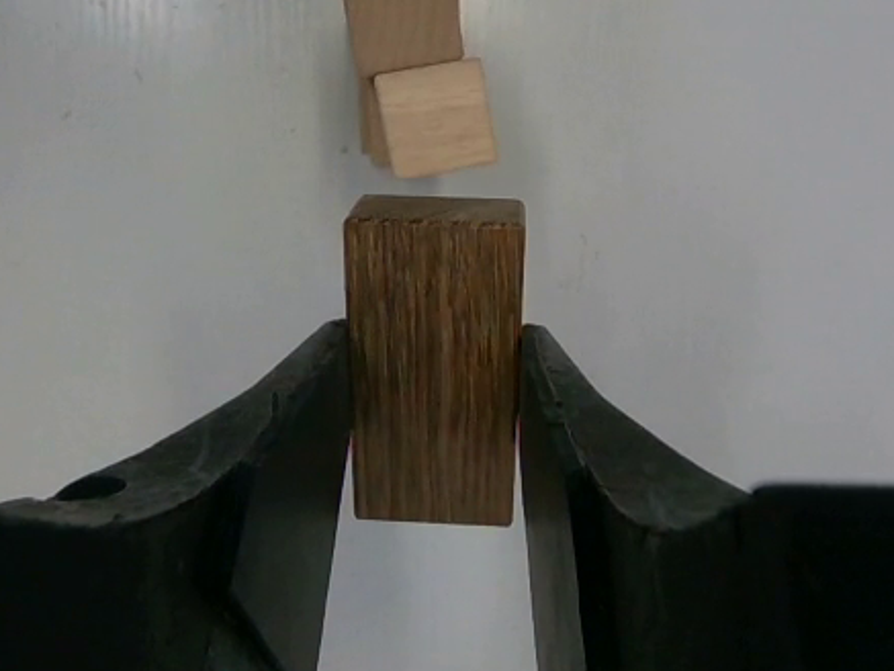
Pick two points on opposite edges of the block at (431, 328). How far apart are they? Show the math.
Actual size ≈ 5.9 cm
Edge pixels: (426, 521), (435, 200)
Size in the image = sqrt((435 - 426)^2 + (521 - 200)^2) = 321 px
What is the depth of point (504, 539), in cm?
37.9
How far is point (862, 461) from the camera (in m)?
0.39
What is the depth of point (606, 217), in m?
0.35
